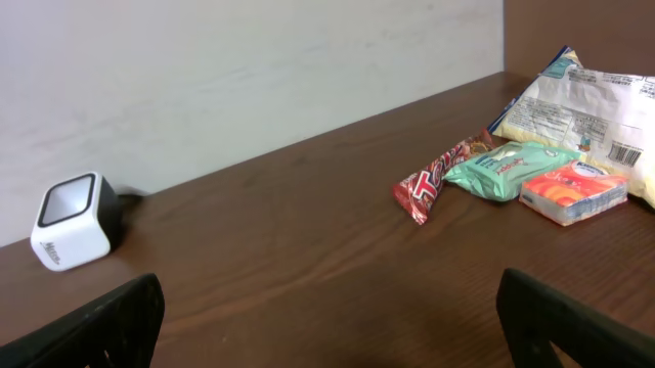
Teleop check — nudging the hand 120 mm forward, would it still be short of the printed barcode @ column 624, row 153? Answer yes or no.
Yes
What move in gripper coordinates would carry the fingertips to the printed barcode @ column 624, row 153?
Right: 274 mm / down: 30 mm / forward: 216 mm
